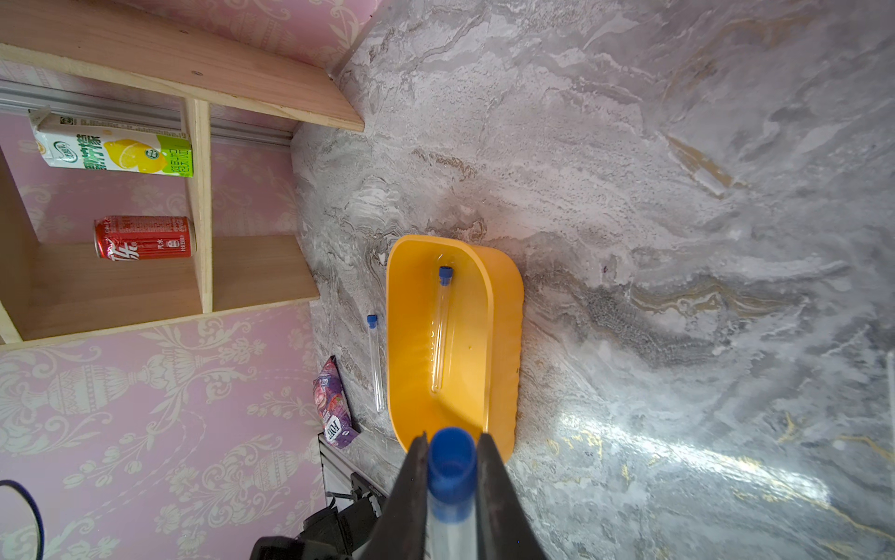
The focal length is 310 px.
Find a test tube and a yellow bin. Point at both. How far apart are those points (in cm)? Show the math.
Test tube: pixel (445, 273), depth ≈ 37.2 cm
Yellow bin: pixel (473, 403), depth ≈ 37.3 cm
Difference across the image ≈ 14.8 cm
Depth difference = 37.3 - 37.2 = 0.1 cm
Total distance = √(difference across the image² + depth difference²) = √(14.8² + 0.1²) = 14.8 cm
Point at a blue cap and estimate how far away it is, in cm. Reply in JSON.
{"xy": [452, 465], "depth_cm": 8.7}
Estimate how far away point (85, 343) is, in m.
0.572
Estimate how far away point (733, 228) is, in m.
0.191
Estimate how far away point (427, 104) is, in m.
0.389
